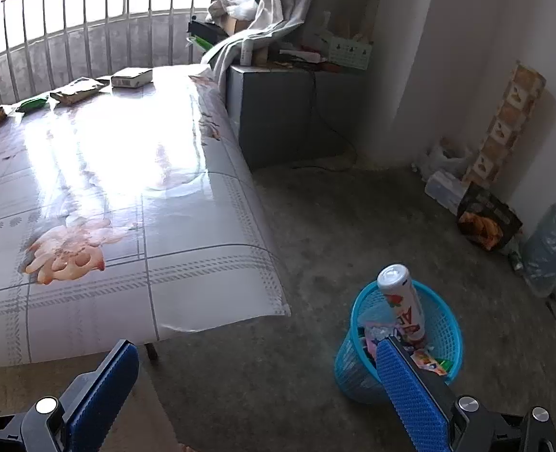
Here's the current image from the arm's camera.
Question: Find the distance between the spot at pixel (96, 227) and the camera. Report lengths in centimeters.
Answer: 22.6 cm

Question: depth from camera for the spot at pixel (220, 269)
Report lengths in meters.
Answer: 0.217 m

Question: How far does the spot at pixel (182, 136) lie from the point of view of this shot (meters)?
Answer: 0.352 m

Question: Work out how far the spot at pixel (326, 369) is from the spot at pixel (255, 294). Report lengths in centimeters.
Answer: 53.2 cm

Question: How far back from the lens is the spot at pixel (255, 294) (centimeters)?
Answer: 21.2 cm

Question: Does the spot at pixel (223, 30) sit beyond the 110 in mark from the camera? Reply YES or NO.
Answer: NO

